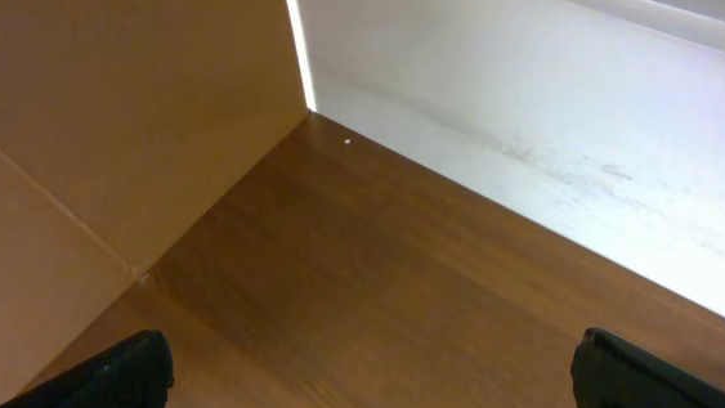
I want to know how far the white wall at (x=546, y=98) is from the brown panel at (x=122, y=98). I get 516 mm.
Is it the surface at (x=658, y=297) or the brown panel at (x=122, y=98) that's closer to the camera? The brown panel at (x=122, y=98) is in front.
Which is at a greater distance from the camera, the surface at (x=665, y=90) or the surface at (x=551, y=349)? The surface at (x=551, y=349) is the more distant one.
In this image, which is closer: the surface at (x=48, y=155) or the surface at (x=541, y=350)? Looks like the surface at (x=48, y=155).
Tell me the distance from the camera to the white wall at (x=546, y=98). I'd estimate 508 mm.
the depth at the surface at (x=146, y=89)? Close to 530 mm.
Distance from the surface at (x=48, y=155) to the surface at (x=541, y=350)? Just about 655 mm.
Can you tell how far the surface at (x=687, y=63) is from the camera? I'd estimate 388 mm.
